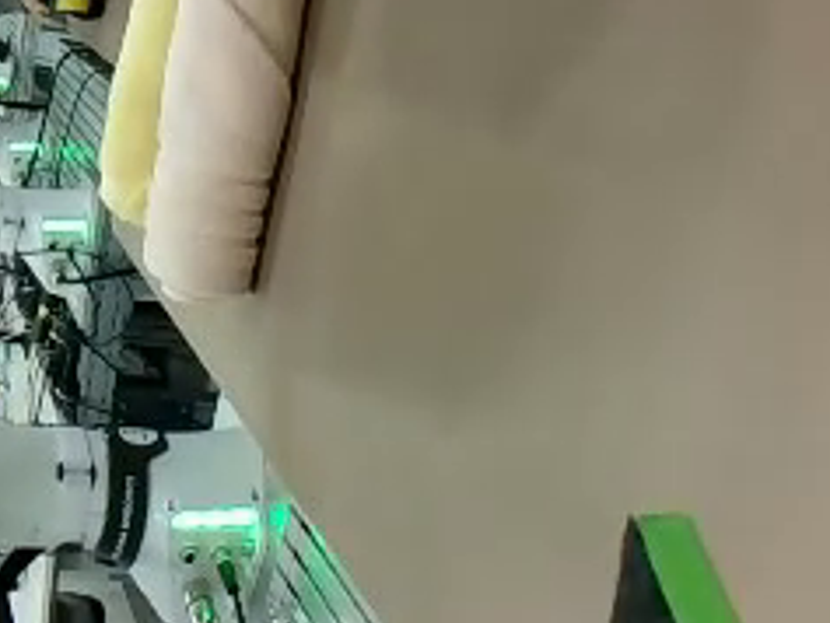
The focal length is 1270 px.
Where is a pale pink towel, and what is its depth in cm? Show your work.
Pixel: (225, 96)
Endpoints: (162, 117), (280, 134)
Apparent size = √((280 − 162)² + (134 − 117)²) = 119 px
Actual size ≈ 7.1 cm
Depth = focal length × actual size ÷ apparent size = 1270 × 7.1 ÷ 119 = 75.8 cm
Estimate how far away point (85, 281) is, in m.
2.275
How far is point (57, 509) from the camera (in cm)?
109.4
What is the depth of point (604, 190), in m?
0.428
